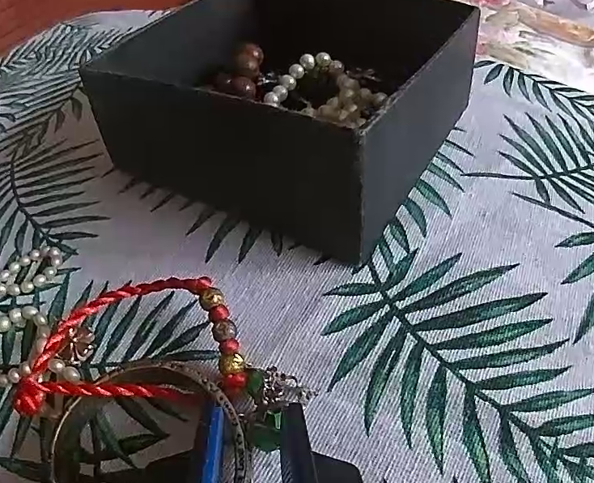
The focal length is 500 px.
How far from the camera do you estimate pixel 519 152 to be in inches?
8.48

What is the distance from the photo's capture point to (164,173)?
200 mm

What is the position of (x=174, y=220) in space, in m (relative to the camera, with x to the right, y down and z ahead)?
(-0.049, -0.009, 0.198)

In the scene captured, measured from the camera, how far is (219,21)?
242 millimetres

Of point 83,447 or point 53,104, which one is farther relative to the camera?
point 53,104

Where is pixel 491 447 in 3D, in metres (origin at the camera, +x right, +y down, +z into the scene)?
(0.057, 0.056, 0.125)

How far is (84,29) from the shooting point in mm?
388

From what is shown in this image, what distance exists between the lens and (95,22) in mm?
397

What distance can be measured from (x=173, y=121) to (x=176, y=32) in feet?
0.256

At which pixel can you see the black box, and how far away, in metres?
(279, 156), 0.154 metres

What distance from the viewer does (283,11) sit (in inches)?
9.93

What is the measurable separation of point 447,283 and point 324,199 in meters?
0.052

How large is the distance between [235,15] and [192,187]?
4.51 inches

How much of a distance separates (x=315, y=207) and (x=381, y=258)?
0.032 meters

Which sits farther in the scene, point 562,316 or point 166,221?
point 166,221

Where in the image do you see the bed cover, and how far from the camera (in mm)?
(579, 399), 132 mm

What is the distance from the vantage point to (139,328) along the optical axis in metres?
0.161

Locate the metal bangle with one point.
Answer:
(87,407)

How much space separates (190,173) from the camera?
0.188 metres

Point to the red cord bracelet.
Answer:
[125,310]

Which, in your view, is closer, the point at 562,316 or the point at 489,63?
the point at 562,316
